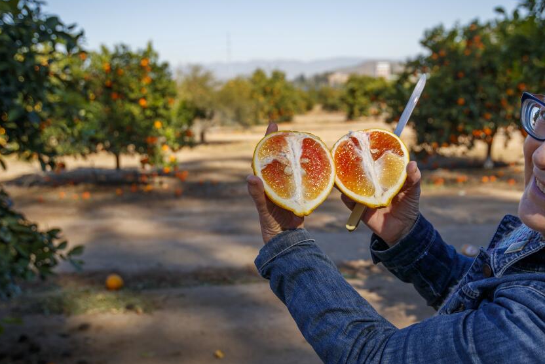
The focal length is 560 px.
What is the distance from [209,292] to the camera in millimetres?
6256

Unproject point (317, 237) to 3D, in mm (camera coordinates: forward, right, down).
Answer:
(8558, 698, 861)

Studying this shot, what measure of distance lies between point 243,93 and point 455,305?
2685cm

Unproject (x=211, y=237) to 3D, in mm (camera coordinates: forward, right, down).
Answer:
(8811, -949, 872)

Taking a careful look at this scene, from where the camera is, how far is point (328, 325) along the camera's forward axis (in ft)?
4.29

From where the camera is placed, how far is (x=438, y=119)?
13704 mm

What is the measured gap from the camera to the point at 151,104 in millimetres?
13308

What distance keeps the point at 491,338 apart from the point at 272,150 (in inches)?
38.0

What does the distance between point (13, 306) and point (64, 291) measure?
0.56 m

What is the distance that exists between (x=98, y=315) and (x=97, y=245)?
9.58 ft

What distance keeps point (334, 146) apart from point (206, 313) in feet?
13.2

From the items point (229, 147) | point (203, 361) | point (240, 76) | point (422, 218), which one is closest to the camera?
point (422, 218)

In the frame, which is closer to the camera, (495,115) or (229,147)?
(495,115)

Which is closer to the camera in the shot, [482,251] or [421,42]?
[482,251]

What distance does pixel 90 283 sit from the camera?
6729 millimetres

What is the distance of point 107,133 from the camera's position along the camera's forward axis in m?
13.2

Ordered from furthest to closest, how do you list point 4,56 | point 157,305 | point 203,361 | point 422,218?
point 157,305
point 203,361
point 4,56
point 422,218

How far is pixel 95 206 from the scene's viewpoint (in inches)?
463

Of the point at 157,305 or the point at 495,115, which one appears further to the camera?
the point at 495,115

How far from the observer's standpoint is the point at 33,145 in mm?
4107

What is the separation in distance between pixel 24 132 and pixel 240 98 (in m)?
23.4

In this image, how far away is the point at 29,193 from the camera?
13.4 meters

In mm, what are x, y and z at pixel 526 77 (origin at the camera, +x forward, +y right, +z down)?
(4244, 2009, -831)
